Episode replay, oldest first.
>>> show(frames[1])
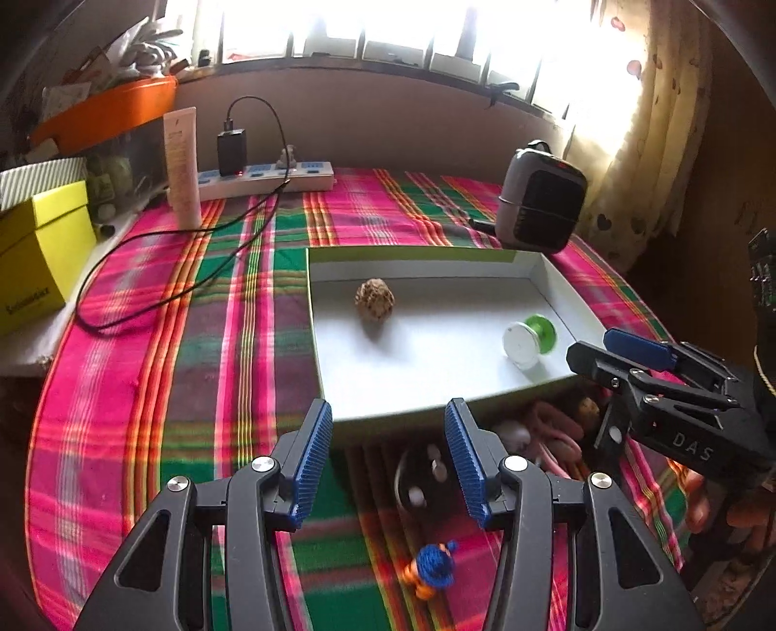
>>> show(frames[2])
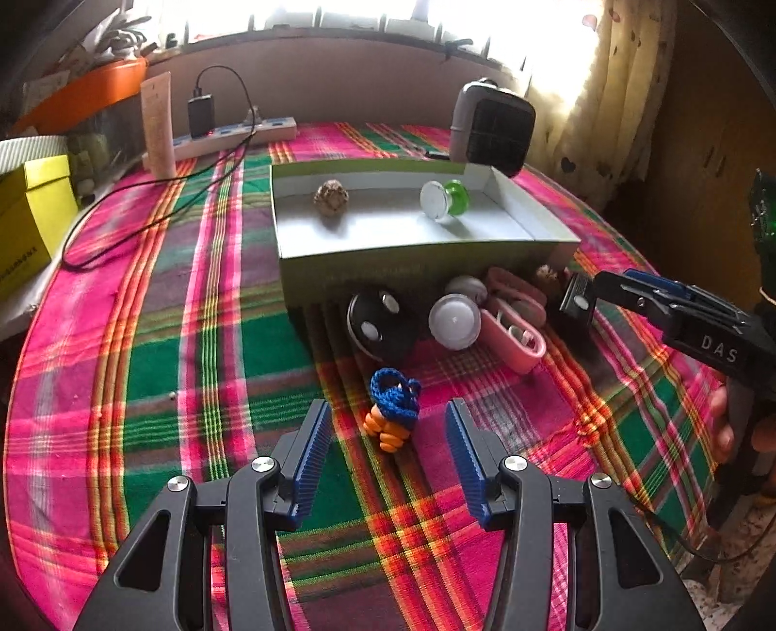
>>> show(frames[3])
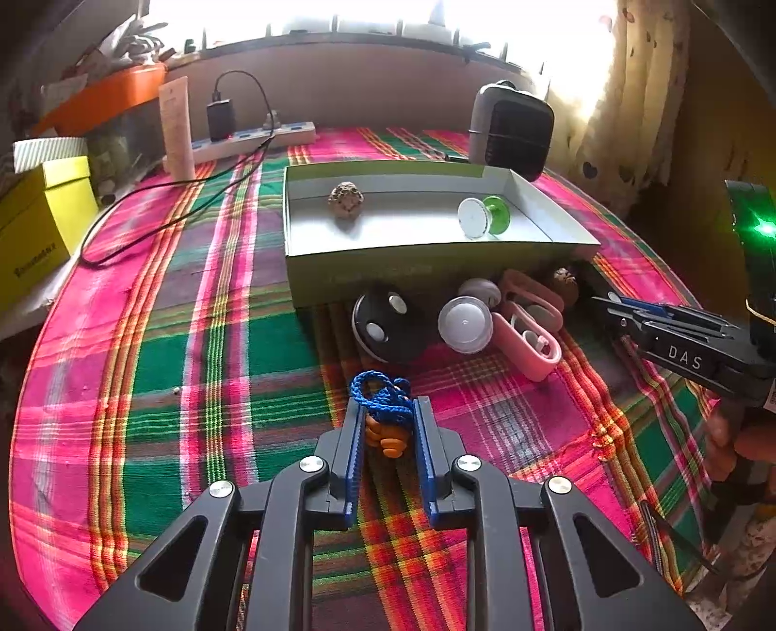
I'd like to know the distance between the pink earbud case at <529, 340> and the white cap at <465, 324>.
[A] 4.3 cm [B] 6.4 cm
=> A
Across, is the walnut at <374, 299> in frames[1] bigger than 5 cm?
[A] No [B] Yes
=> A
